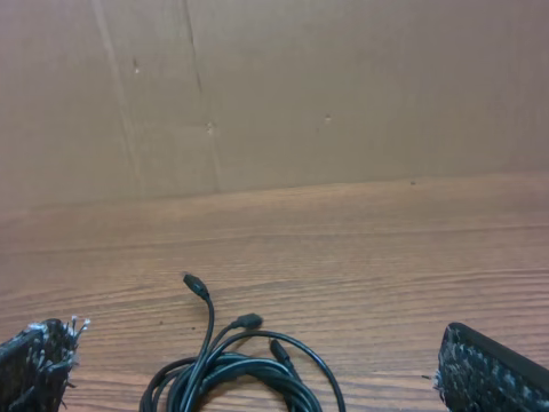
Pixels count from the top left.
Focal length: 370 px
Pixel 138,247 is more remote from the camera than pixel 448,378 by 42.0cm.
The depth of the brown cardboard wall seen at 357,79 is 55.6cm.
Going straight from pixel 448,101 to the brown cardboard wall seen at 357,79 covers 14.0cm.
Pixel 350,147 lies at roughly 59.8cm from the camera.
